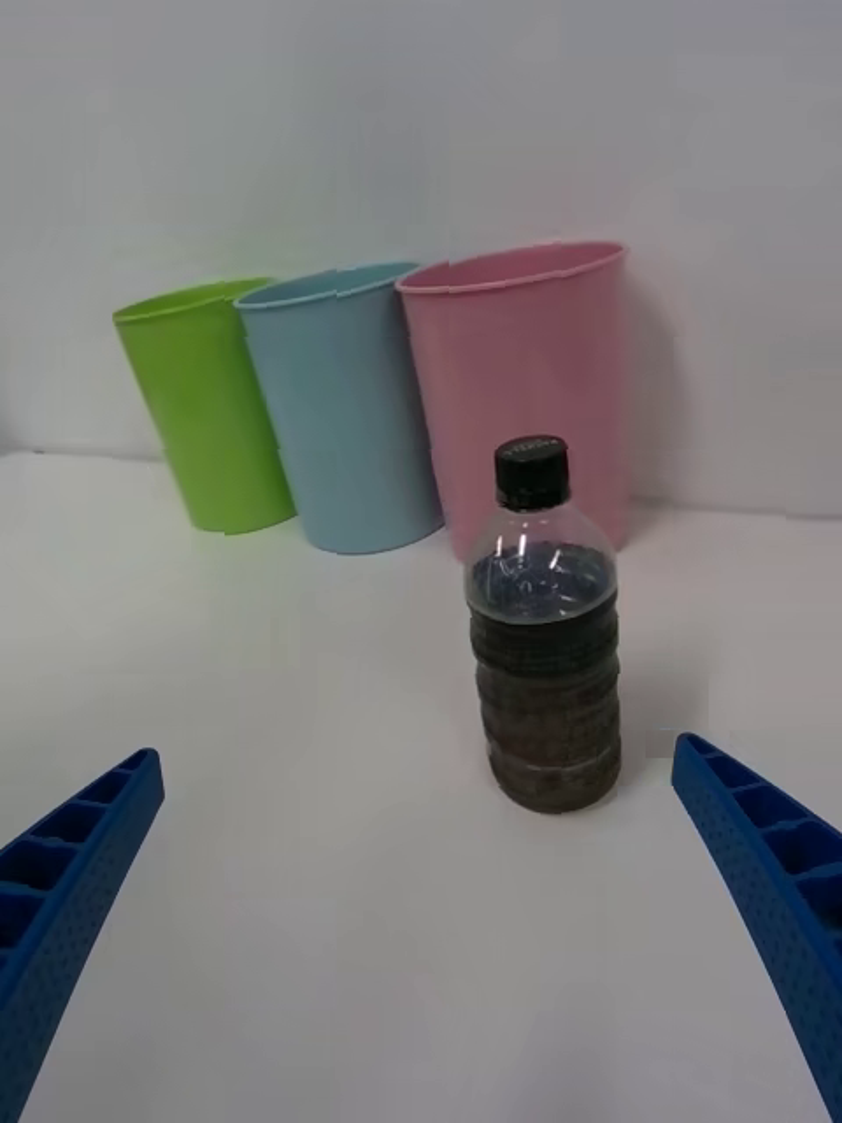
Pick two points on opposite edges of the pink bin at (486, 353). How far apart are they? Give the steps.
Actual size ≈ 14.2 cm
Edges: (425, 406), (623, 391)
Apparent size = √((623 − 425)² + (406 − 391)²) = 199 px
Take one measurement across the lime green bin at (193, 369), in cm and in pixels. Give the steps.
Actual size ≈ 26.1 cm
Edges: (187, 290), (219, 530)
Apparent size = √((219 − 187)² + (530 − 290)²) = 242 px
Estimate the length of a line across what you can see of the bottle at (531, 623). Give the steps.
Actual size ≈ 6.3 cm
Edges: (471, 625), (617, 622)
Apparent size = √((617 − 471)² + (625 − 622)²) = 146 px
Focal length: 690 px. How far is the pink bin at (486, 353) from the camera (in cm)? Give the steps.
Depth = focal length × actual size ÷ apparent size = 690 × 14.2 ÷ 199 = 49.2 cm
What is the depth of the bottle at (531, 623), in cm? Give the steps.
Depth = focal length × actual size ÷ apparent size = 690 × 6.3 ÷ 146 = 29.8 cm
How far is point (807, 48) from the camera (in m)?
0.416
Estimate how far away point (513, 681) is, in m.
0.305
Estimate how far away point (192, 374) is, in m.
0.613
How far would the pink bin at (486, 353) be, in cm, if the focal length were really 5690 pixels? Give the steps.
Depth = focal length × actual size ÷ apparent size = 5690 × 14.2 ÷ 199 = 406.0 cm
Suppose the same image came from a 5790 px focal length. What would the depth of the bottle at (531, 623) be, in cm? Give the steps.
Depth = focal length × actual size ÷ apparent size = 5790 × 6.3 ÷ 146 = 249.8 cm
